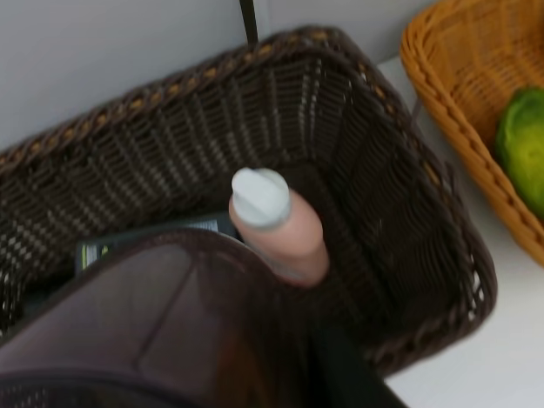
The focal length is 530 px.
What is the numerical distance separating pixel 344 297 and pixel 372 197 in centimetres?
6.8

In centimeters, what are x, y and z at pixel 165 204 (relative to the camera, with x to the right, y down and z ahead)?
(-7.3, 0.0, 36.5)

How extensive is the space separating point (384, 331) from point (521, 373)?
9.2 centimetres

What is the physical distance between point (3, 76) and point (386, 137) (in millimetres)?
220

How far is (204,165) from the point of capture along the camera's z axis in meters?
0.354

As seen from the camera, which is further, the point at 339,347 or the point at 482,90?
the point at 482,90

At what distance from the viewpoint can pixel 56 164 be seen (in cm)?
31.2

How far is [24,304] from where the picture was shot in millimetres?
353

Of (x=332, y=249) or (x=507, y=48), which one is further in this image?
(x=507, y=48)

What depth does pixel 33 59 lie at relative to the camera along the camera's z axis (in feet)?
0.987

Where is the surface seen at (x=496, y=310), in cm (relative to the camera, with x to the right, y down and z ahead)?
(14.4, 6.8, 34.0)

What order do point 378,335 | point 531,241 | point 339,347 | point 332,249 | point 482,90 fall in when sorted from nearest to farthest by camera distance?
1. point 339,347
2. point 531,241
3. point 378,335
4. point 332,249
5. point 482,90

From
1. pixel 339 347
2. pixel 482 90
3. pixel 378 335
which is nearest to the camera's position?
pixel 339 347

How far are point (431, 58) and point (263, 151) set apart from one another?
4.96 inches

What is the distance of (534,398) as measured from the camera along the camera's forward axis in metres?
0.322

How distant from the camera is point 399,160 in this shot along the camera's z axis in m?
0.293

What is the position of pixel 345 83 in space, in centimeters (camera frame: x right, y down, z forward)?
(4.4, -7.1, 31.3)

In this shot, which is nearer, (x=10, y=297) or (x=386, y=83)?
(x=386, y=83)

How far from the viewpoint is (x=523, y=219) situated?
302mm

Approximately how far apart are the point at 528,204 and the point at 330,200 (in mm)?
123

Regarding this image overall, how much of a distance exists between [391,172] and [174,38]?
0.154 m

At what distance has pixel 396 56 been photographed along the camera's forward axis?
404 millimetres

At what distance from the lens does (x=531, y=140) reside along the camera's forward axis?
30.9 cm
